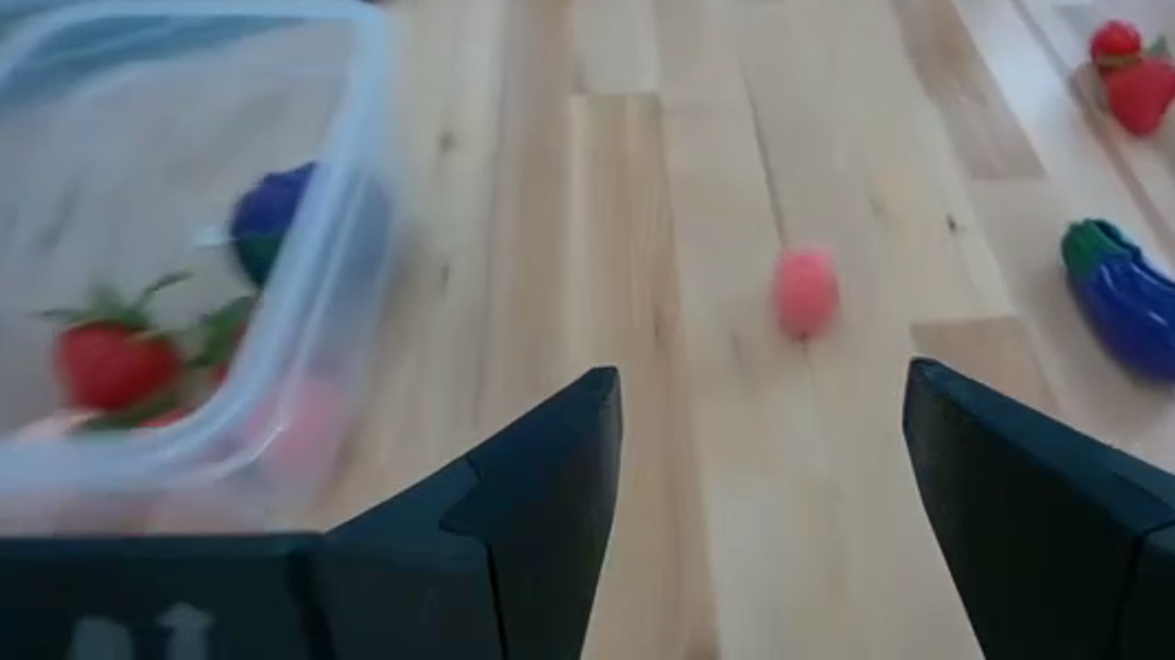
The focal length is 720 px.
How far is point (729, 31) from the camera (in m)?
0.393
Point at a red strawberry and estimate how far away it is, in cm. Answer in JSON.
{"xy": [1143, 86], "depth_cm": 34.2}
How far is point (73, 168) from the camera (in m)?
0.316
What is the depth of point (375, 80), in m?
0.230
